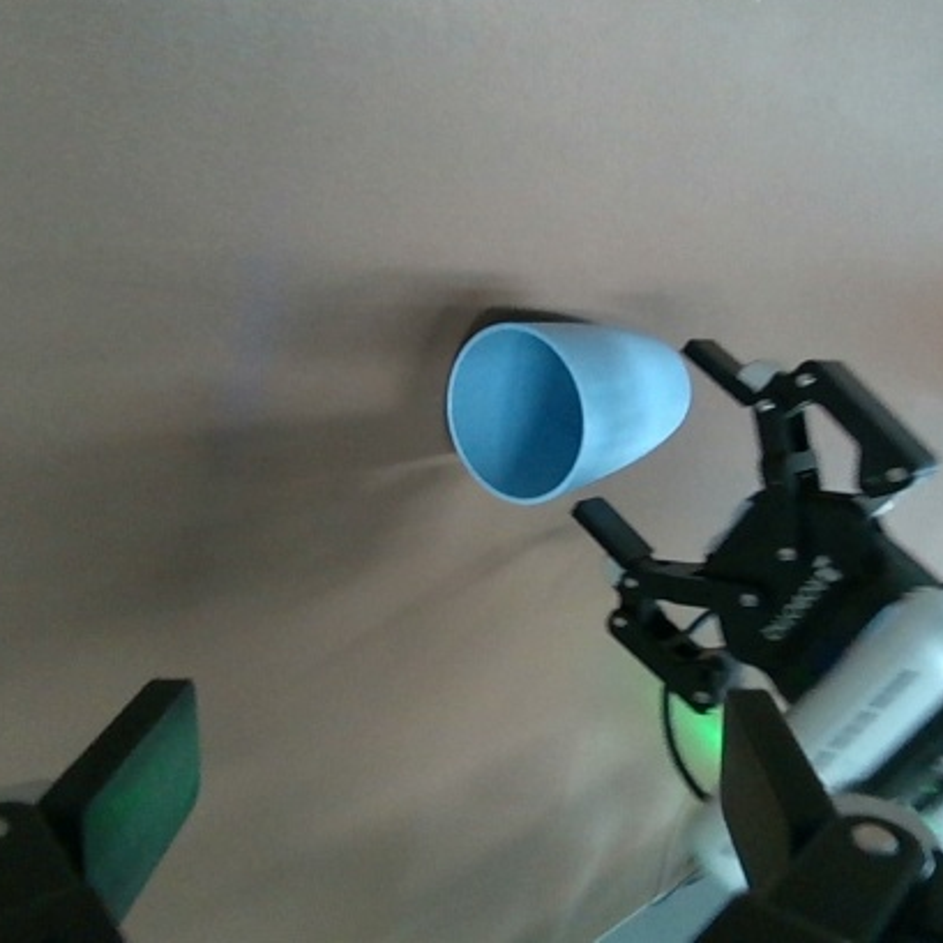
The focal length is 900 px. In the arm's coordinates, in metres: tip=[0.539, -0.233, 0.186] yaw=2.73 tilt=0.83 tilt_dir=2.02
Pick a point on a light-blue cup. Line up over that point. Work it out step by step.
Light-blue cup: pixel (559, 406)
Going straight down, the gripper lands at: (97, 339)
Gap right in the image ≈ 0.183 m
Gap up in the image ≈ -0.096 m
Image right, in the arm's axes = (cos(yaw), sin(yaw)) = (cos(2.73), sin(2.73)) = (-0.916, 0.400)
Image up, in the arm's axes = (-sin(yaw), cos(yaw)) = (-0.400, -0.916)
Move = gap right × image right + gap up × image up = 0.183 × (-0.916, 0.400) + (-0.096) × (-0.400, -0.916) = (-0.129, 0.161) m
New position = tip + move = (0.539, -0.233) + (-0.129, 0.161) = (0.410, -0.072) m
Length of the move = √((-0.129)² + 0.161²) = 0.206 m
Lined up already (within 0.02 m)? 0.206 ≥ 0.02, so no
